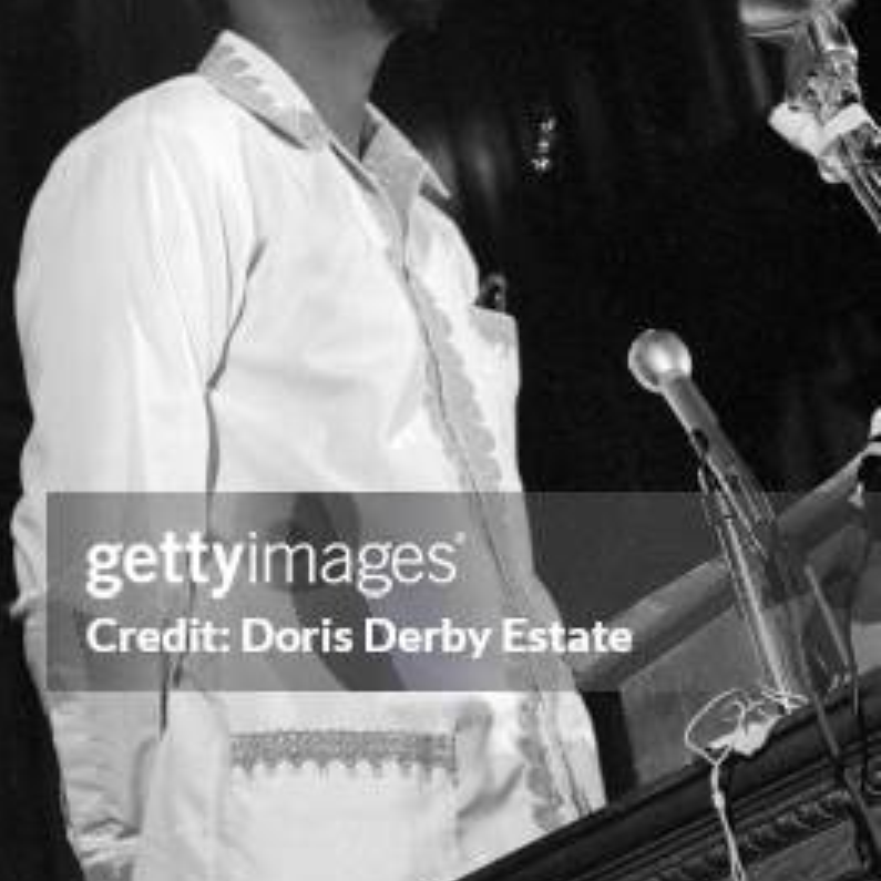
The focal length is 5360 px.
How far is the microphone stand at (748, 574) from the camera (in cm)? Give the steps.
Edges: (708, 466), (781, 711)
Physical size across the line of sight ≈ 16.2 cm
Size in pixels = √((781 - 708)² + (711 - 466)²) = 256 px
Distance from the camera = focal length × physical size / size in pixels = 5360 × 16.2 / 256 = 339.2 cm
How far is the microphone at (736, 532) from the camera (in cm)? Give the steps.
Edges: (649, 328), (806, 698)
Physical size across the line of sight ≈ 25.5 cm
Size in pixels = √((806 - 649)² + (698 - 328)²) = 402 px
Distance from the camera = focal length × physical size / size in pixels = 5360 × 25.5 / 402 = 340.0 cm
